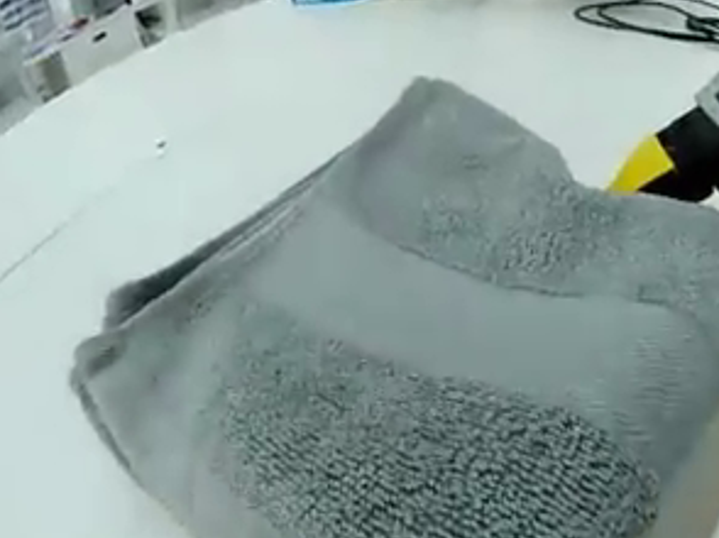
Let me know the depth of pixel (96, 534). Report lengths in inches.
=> Maybe 5.8 inches.
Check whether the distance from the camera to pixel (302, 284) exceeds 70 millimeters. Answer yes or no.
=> Yes.
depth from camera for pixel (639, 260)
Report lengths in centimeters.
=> That's 12.6 centimeters.
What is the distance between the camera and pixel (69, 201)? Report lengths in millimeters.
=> The camera is 371 millimeters from pixel (69, 201).
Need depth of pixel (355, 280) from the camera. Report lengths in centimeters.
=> It's 15.0 centimeters away.
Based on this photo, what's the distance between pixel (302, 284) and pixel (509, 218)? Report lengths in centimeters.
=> I'd say 6.5 centimeters.
